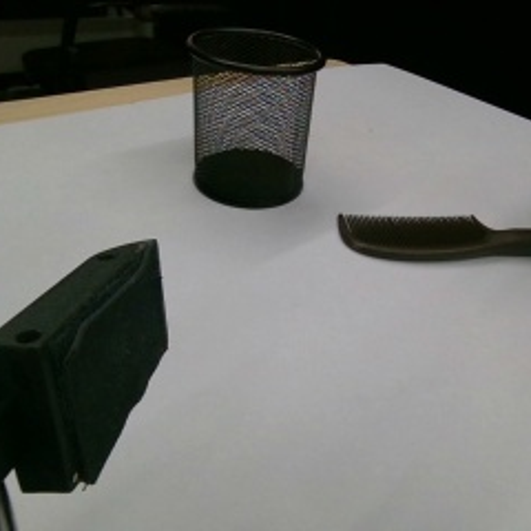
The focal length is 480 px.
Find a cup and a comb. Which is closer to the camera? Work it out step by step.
Cup: pixel (255, 116), depth ≈ 30.2 cm
Comb: pixel (417, 235), depth ≈ 33.5 cm
Depths: 30.2 < 33.5
Closer: cup
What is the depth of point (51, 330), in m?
0.066
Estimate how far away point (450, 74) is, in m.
1.340
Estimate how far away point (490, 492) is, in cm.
20.0
